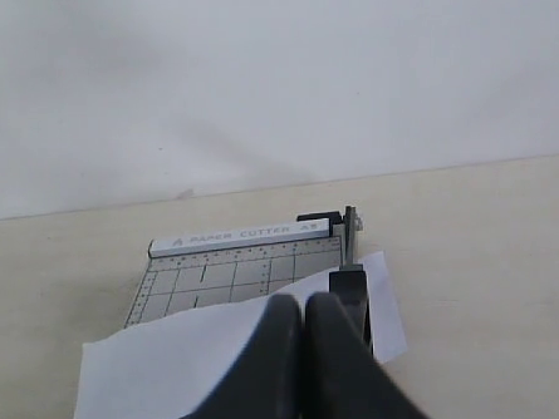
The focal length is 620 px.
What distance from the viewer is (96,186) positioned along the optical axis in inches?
28.67

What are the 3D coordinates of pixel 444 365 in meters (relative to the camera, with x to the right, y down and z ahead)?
(0.118, 0.112, 0.453)

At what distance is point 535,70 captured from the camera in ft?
1.941

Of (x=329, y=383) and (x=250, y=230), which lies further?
(x=250, y=230)

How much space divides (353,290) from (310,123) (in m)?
0.350

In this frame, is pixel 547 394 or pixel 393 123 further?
pixel 393 123

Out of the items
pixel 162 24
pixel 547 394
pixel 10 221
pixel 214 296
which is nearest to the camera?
pixel 547 394

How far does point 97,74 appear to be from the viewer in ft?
2.112

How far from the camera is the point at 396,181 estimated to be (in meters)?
0.662

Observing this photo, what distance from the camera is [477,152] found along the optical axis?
65.1 centimetres

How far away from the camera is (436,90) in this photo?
61.5 cm

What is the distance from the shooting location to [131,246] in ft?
2.162

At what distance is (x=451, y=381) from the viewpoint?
44.1 cm

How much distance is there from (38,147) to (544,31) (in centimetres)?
54.4

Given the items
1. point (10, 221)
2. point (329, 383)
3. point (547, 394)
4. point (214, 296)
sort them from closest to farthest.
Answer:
point (329, 383), point (547, 394), point (214, 296), point (10, 221)

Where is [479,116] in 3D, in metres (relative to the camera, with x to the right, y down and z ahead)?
(0.205, -0.096, 0.627)

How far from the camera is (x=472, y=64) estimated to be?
595 millimetres

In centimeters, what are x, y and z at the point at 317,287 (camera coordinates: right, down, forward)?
(2.9, 5.9, 47.4)

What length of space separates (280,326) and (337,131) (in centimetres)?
56.4

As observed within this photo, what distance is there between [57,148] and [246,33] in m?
0.261

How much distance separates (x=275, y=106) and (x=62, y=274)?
0.274 metres

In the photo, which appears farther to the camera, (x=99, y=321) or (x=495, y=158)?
(x=495, y=158)

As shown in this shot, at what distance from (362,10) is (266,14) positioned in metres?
0.091
